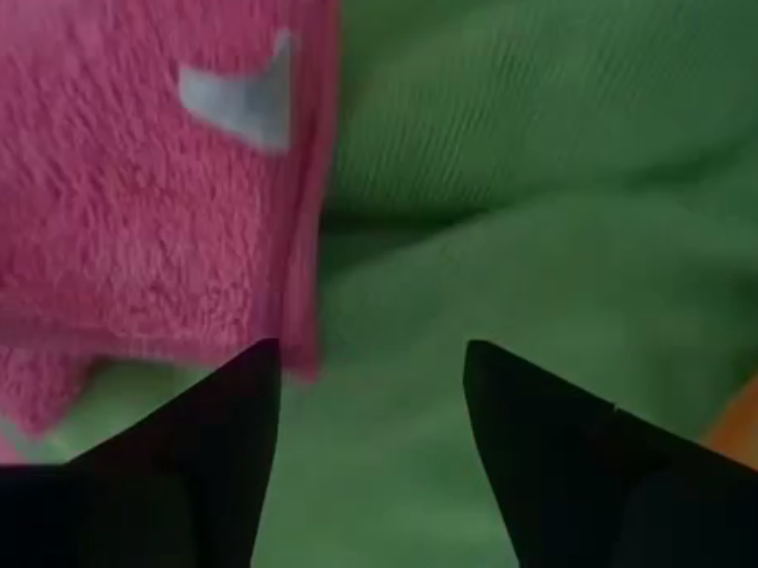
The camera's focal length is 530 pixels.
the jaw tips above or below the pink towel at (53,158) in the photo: below
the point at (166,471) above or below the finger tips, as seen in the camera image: below
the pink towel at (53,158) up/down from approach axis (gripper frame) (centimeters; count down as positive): -4
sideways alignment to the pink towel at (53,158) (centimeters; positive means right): -9
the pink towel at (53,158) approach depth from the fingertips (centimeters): 5
